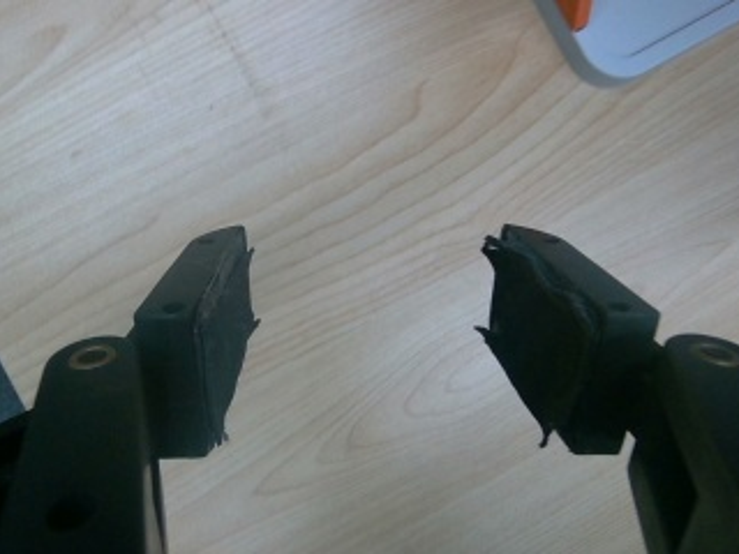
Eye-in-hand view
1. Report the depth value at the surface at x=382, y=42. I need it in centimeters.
Estimated at 23.2 cm.
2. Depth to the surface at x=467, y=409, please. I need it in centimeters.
Its depth is about 23.4 cm.
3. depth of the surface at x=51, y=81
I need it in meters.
It's 0.213 m away.
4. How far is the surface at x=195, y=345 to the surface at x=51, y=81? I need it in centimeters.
The distance is about 20.4 cm.
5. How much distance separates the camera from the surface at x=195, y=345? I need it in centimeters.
Maybe 7.6 cm.
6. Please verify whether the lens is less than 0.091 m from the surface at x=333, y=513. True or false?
False
